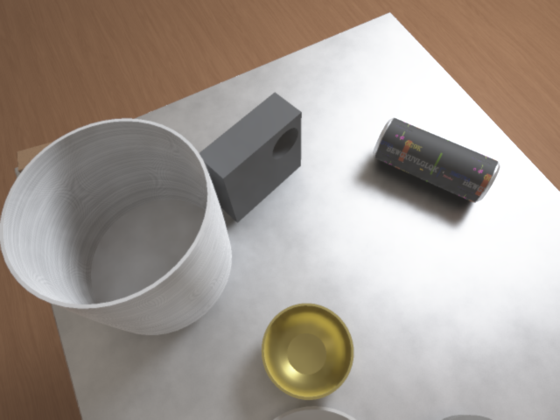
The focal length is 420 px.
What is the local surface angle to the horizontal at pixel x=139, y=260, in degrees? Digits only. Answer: 0
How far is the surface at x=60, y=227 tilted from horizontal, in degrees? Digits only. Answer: 88
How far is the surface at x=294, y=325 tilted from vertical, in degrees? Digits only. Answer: 51
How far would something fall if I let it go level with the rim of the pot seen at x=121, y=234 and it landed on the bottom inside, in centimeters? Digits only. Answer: 15
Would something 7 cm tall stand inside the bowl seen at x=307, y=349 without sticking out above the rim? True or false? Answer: False.
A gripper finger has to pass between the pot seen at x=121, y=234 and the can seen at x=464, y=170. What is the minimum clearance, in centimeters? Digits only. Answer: 20
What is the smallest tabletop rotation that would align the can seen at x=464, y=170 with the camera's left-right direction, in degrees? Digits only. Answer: 31
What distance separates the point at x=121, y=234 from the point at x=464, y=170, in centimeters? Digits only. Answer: 40
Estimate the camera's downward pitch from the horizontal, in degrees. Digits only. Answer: 64
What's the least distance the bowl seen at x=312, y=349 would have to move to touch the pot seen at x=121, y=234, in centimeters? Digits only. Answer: 7
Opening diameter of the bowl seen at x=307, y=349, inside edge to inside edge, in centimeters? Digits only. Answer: 8
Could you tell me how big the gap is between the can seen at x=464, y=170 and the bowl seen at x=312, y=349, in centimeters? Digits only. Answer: 19
